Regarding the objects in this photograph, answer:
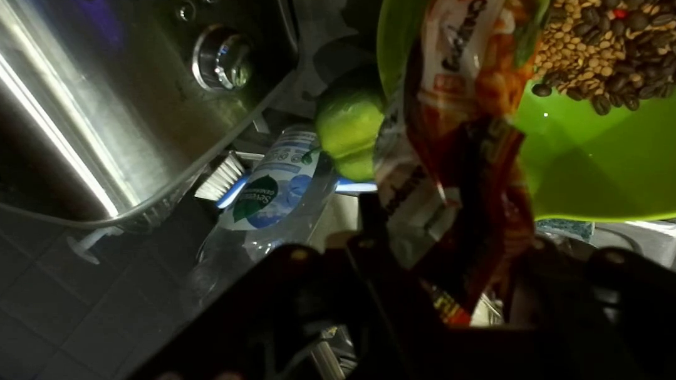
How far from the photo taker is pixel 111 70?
21.6 cm

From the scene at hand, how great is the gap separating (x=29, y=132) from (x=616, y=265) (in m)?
0.238

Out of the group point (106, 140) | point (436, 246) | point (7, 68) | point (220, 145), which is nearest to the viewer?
point (436, 246)

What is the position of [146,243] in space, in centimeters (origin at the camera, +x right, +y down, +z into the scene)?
(-24.5, 6.9, 59.5)

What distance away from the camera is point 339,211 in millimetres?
555

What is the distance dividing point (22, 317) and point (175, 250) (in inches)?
7.93

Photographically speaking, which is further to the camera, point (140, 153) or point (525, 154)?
point (525, 154)

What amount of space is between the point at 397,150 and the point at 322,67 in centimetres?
23.6

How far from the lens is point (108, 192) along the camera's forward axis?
0.807 ft

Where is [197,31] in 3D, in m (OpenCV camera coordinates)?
(-0.075, -0.085, 0.246)

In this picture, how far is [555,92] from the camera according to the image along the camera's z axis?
0.284 m

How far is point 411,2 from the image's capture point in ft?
0.679

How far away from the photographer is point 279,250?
0.399 feet

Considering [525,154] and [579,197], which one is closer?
[579,197]

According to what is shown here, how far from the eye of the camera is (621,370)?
7.4 cm

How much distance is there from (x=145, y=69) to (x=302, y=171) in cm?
17.6

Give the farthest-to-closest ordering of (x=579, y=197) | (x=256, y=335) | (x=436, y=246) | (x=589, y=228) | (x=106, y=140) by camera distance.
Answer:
(x=589, y=228) > (x=579, y=197) > (x=106, y=140) > (x=436, y=246) > (x=256, y=335)

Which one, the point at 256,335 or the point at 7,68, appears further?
the point at 7,68

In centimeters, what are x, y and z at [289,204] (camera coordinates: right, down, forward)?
(-3.8, 1.1, 36.6)

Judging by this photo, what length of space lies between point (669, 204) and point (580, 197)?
43 mm

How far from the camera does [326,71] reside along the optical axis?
37.5cm

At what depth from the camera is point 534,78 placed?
0.929ft

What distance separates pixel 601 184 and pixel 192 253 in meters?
0.562
